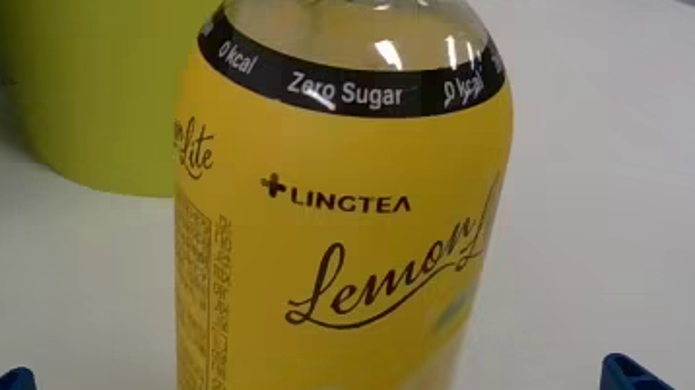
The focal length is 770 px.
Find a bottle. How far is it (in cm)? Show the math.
Position in the image: (350, 299)
Edges: (175, 221), (494, 221)
Apparent size = 494 − 175 = 319 px
True size ≈ 5.8 cm
Distance from the camera = focal length × true size ÷ apparent size = 770 × 5.8 ÷ 319 = 14.0 cm
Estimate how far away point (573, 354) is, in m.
0.31
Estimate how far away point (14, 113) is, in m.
0.43
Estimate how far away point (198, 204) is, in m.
0.13
